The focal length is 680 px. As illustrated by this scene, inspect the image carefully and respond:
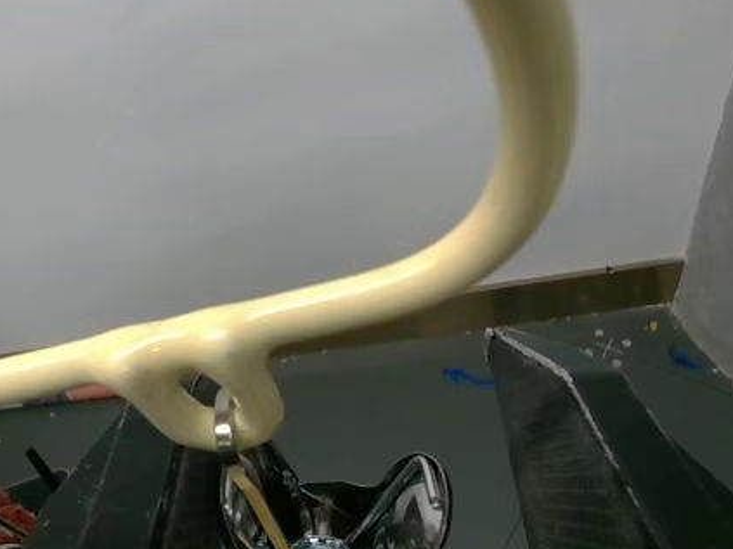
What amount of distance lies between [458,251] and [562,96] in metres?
0.019

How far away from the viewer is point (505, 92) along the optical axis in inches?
2.57

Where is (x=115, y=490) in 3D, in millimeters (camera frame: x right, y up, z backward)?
(-25, -22, -65)

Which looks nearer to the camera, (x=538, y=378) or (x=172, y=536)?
(x=172, y=536)

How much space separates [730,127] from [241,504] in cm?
96.2

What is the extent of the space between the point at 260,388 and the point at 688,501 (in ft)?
0.142

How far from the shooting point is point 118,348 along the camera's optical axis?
0.226 ft

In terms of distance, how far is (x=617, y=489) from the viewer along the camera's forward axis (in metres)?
0.070

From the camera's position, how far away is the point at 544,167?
68mm

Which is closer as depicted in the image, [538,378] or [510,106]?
[510,106]

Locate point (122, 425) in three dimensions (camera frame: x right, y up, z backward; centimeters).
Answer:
(-2.6, -1.6, -7.0)

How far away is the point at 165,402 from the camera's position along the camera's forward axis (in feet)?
0.227

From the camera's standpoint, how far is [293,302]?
6.9 centimetres

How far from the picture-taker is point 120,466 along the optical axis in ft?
0.220

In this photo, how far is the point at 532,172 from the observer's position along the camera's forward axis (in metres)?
0.067

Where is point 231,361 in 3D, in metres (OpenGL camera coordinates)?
(-0.014, -0.009, -0.069)

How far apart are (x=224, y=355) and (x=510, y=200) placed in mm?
33

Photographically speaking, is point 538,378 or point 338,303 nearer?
point 338,303

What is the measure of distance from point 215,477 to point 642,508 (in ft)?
0.150

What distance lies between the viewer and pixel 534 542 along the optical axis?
92 millimetres
